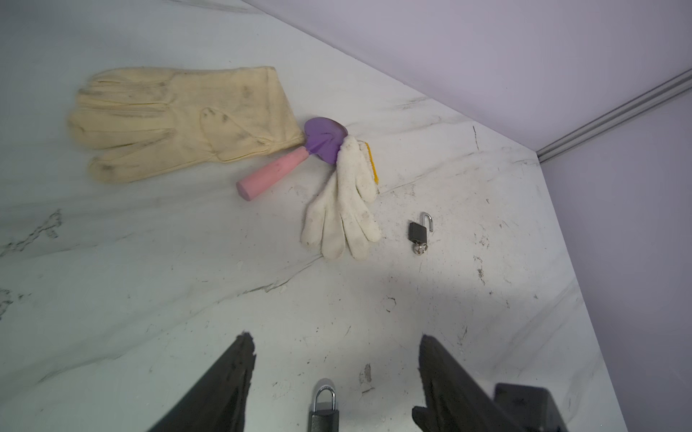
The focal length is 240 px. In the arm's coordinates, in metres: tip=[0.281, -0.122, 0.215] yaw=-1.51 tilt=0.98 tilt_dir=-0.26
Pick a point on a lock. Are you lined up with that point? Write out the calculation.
Lock: at (416, 230)
Spot straight below the gripper: (257, 343)
Error right in the picture ≈ 0.229 m
Error up in the picture ≈ 0.150 m
Picture right, in the arm's axes = (cos(yaw), sin(yaw)) = (cos(-1.51), sin(-1.51)) = (0.061, -0.998)
Picture up, in the arm's axes = (-sin(yaw), cos(yaw)) = (0.998, 0.061)
Move = error right × picture right + error up × picture up = 0.229 × (0.061, -0.998) + 0.150 × (0.998, 0.061) = (0.164, -0.219) m
Goal = tip + move = (0.281, -0.122) + (0.164, -0.219) = (0.445, -0.341) m
Length of the move = √(0.164² + (-0.219)²) = 0.274 m
Lined up (within 0.02 m)? 0.274 ≥ 0.02, so no
